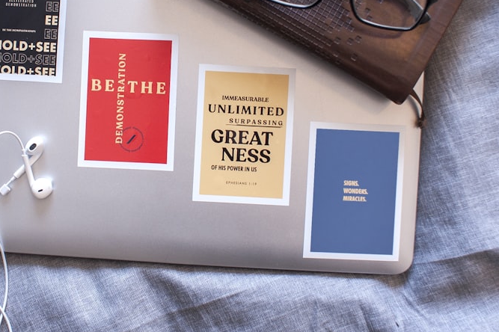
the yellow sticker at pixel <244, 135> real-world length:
4.1 inches.
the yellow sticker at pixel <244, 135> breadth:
2.8 inches.
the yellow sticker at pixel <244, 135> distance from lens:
21.0 inches.
